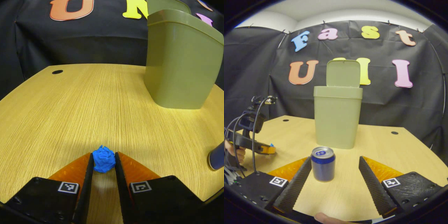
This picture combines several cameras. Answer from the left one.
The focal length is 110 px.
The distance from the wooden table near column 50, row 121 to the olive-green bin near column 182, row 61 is 31.5 centimeters.
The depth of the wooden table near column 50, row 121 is 21.8 centimeters.
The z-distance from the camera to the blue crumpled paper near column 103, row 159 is 13.6 centimeters.
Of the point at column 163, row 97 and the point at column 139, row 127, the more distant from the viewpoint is the point at column 163, row 97.
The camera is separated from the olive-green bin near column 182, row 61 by 17.0 centimeters.
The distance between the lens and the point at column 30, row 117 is 22.1 centimeters.
